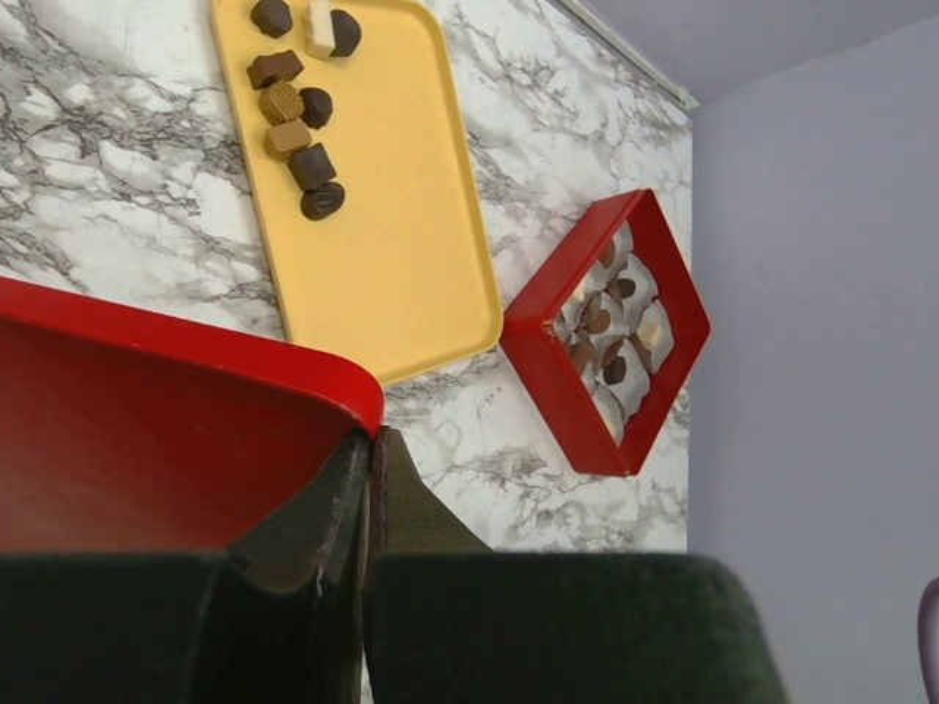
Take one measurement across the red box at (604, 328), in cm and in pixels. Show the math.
Real size ~ 22.6 cm
Edge pixels: (565, 240), (654, 439)
Apparent size = sqrt((654 - 565)**2 + (439 - 240)**2) = 218 px
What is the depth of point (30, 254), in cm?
35.3
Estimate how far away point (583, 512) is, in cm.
66.8
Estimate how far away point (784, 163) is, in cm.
82.4
